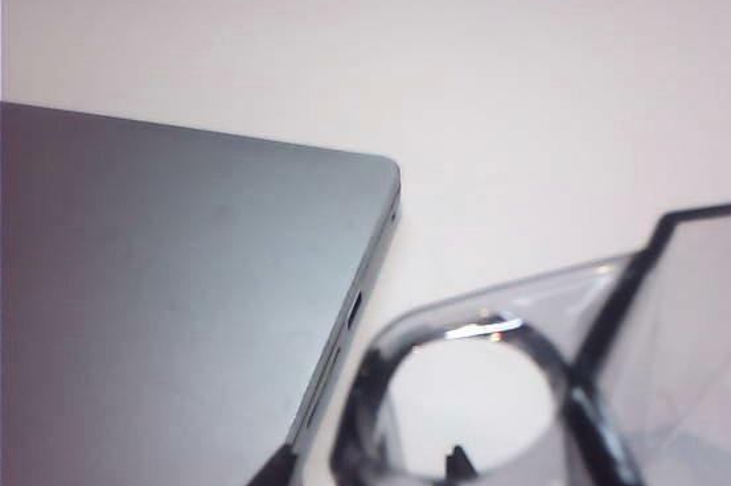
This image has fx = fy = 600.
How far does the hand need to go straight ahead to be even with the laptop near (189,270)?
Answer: 0.085 m
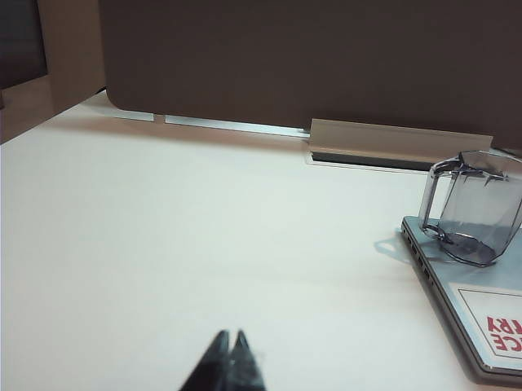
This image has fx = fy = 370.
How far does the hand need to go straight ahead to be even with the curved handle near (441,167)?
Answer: 0.277 m
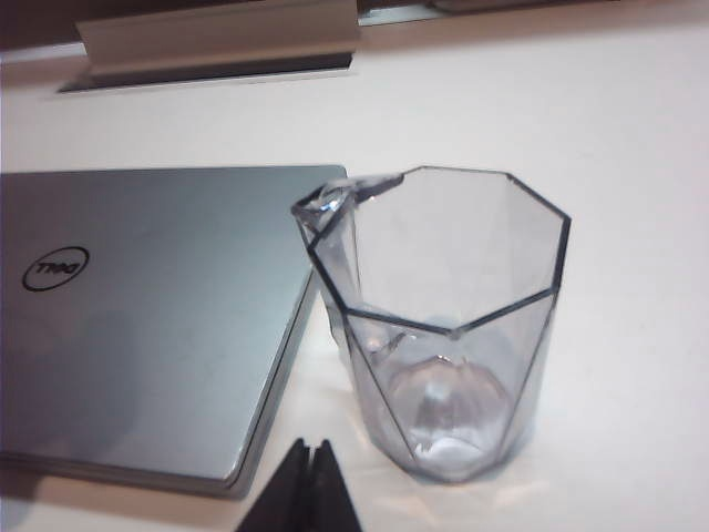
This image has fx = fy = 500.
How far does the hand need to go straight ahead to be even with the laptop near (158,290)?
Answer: 0.166 m
